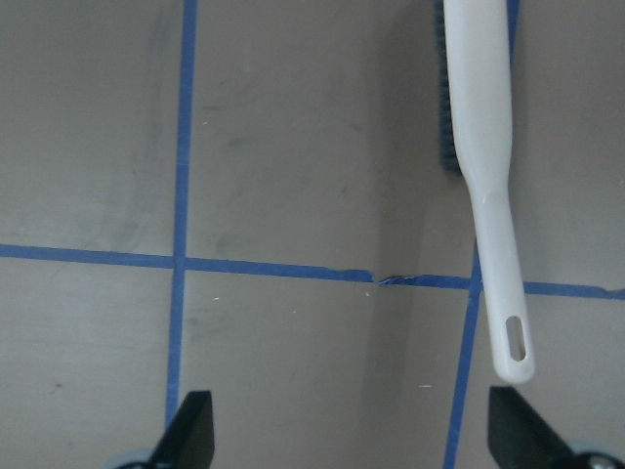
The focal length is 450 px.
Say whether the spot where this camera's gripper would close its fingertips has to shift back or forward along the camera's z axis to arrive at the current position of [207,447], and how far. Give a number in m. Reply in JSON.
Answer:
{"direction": "back", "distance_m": 0.022}

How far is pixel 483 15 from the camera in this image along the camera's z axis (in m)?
0.284

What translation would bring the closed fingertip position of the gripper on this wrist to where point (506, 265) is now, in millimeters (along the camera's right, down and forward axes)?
(109, -38, 129)

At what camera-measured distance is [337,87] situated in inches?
13.35

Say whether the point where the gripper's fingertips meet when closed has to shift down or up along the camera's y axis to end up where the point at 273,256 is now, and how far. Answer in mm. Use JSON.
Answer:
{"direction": "up", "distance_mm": 40}

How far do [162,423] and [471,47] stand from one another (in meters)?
0.370

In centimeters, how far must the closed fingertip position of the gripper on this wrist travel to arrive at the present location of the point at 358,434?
25.1

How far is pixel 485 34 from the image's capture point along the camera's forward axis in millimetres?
285

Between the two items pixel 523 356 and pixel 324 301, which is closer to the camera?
pixel 523 356

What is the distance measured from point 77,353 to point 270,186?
0.685 feet

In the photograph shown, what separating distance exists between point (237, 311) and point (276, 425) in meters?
0.105

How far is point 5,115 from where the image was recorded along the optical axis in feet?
1.103

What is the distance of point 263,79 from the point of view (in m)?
0.337

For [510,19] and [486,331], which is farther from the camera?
[486,331]

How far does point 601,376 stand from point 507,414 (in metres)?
0.318

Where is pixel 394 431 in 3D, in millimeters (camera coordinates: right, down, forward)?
(64, 170, 384)

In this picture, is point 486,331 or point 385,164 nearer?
point 385,164

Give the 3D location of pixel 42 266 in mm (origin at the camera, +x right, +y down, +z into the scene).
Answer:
(-217, 27, 354)

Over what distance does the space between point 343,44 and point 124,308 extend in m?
0.266

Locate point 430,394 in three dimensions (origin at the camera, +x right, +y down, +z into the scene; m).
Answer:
(0.094, 0.137, 0.379)

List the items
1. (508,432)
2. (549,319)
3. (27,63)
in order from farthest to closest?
(549,319) > (27,63) > (508,432)

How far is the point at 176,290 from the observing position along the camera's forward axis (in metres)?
0.360

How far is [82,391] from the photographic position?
0.371 m

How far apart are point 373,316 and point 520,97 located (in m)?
0.204

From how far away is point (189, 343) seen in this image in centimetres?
36.7

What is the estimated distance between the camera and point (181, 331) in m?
0.365

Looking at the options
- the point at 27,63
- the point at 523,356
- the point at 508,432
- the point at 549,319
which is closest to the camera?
the point at 508,432
